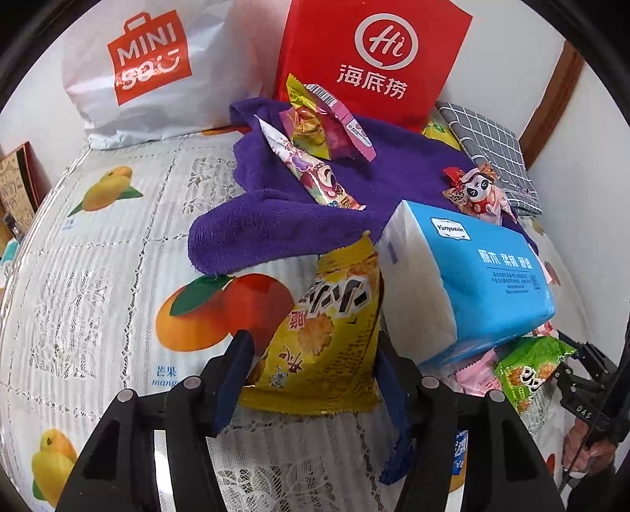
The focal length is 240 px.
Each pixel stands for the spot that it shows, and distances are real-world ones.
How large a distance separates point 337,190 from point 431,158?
9.18 inches

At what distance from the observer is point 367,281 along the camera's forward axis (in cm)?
8.5

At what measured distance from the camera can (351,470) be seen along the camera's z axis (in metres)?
0.093

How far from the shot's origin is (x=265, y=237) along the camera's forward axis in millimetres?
137

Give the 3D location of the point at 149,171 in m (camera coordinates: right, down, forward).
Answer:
(-0.155, -0.097, 0.179)

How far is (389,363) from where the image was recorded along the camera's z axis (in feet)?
0.283

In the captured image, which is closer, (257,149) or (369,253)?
(369,253)

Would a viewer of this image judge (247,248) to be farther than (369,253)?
Yes

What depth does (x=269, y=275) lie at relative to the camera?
0.148 meters

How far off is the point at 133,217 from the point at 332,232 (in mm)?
153

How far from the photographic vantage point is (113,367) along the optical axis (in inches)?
3.66

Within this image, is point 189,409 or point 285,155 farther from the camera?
point 285,155

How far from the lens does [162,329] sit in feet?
0.373

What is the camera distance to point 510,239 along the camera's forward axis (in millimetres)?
142

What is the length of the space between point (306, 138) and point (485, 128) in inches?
17.41

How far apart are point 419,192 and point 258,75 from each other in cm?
24.6

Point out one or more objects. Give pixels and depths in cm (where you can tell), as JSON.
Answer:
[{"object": "white Miniso bag", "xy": [146, 71]}, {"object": "yellow snack bag", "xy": [327, 331], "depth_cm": 8.9}, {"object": "purple towel", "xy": [276, 221], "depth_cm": 13.1}, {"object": "fruit-print tablecloth", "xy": [99, 284]}, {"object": "blue tissue pack", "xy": [473, 276], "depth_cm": 10.5}, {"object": "red Hi paper bag", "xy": [370, 59]}]

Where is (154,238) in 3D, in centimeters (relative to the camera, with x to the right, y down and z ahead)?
(-10.9, -2.4, 14.3)
